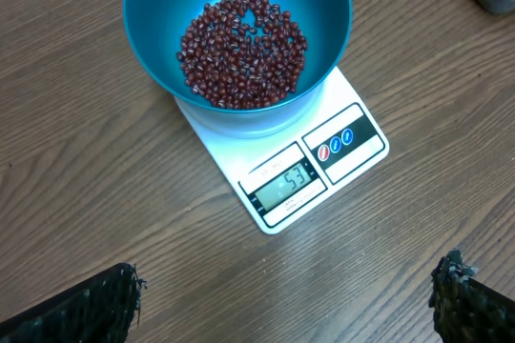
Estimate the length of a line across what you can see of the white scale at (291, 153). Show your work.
Actual size: about 15.0 cm
Edge pixels: (221, 169), (349, 84)
Size in pixels = sqrt((349 - 221)^2 + (169 - 84)^2) = 154 px
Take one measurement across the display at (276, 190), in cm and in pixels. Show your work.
Actual size: about 5.1 cm
Edge pixels: (260, 201), (306, 171)
Size in pixels = sqrt((306 - 260)^2 + (201 - 171)^2) = 55 px
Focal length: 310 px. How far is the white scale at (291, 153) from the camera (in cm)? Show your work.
Depth = focal length * actual size / size in pixels = 310 * 15.0 / 154 = 30.2 cm
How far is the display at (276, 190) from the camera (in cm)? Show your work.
Depth = focal length * actual size / size in pixels = 310 * 5.1 / 55 = 28.7 cm
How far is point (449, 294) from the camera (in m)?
0.088
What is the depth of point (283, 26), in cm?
28.7
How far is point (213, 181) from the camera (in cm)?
30.6
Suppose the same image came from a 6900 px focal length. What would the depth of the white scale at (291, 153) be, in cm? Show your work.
Depth = focal length * actual size / size in pixels = 6900 * 15.0 / 154 = 672.1 cm
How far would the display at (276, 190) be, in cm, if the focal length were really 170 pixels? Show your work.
Depth = focal length * actual size / size in pixels = 170 * 5.1 / 55 = 15.8 cm
